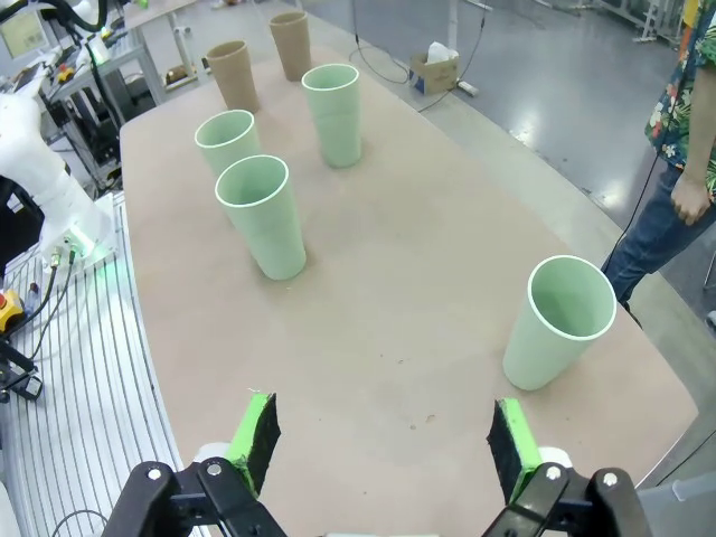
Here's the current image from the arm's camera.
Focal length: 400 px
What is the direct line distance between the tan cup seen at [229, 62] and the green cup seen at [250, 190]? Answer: 0.387 m
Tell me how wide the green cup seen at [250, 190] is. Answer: 0.074 m
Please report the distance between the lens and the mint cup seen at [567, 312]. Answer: 0.378 m
